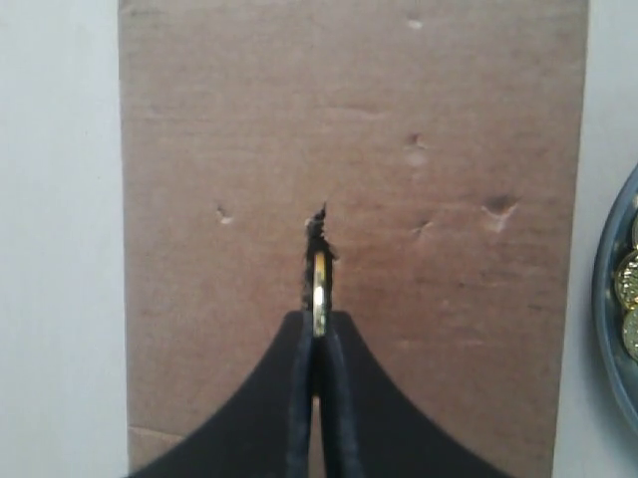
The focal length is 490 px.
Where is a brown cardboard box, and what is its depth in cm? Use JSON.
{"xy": [426, 117], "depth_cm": 13.0}
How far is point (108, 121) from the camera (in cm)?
28.7
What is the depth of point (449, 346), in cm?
13.4
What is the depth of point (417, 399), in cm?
13.8
